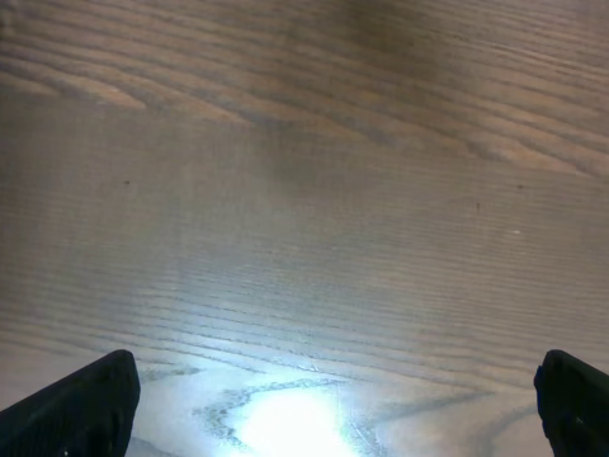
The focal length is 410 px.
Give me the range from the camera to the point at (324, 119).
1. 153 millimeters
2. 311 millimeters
2
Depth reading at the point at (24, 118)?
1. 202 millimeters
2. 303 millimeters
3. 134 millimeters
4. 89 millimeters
2
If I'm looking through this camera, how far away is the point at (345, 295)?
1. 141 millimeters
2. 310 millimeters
2
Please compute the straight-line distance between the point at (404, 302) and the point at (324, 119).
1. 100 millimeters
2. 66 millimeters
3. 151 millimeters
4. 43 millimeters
3
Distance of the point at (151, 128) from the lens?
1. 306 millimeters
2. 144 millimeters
1
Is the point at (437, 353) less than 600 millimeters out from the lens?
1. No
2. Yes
2
